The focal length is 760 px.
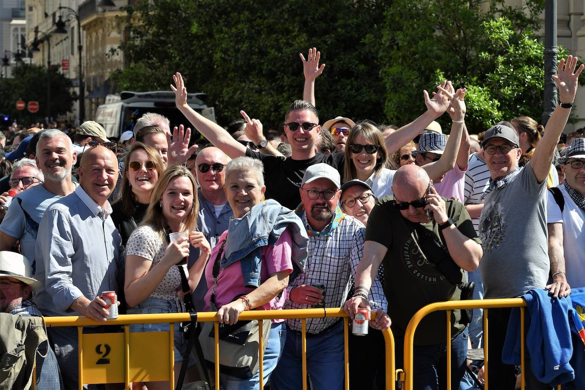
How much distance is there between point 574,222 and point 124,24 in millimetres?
46032

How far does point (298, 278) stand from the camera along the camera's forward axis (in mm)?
4707

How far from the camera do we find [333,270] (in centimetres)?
467

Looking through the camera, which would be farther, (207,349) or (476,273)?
(476,273)

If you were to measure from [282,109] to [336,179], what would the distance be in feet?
40.3

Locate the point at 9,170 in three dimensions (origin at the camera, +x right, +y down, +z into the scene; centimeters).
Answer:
(-301, -26, 805)

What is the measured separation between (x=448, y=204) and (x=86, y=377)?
2.36 m

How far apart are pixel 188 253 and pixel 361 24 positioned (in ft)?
42.6

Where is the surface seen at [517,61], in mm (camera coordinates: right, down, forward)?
(3433, -2034, 11555)

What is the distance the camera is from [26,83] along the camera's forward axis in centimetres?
5172

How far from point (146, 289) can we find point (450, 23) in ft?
30.6

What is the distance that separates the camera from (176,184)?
4715 millimetres

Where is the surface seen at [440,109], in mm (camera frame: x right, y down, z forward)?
(1180, -684, 6031)

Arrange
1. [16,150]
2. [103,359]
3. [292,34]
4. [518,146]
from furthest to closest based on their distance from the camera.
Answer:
[292,34] > [16,150] > [518,146] > [103,359]

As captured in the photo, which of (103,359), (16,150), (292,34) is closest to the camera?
(103,359)

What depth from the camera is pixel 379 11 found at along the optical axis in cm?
1680

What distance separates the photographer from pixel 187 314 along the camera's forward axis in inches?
168

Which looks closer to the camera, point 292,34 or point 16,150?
point 16,150

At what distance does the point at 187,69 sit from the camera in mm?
21641

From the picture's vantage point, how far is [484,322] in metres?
4.59

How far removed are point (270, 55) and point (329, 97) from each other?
5.56ft

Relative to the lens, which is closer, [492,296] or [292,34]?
[492,296]

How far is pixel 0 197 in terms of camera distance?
19.0 feet
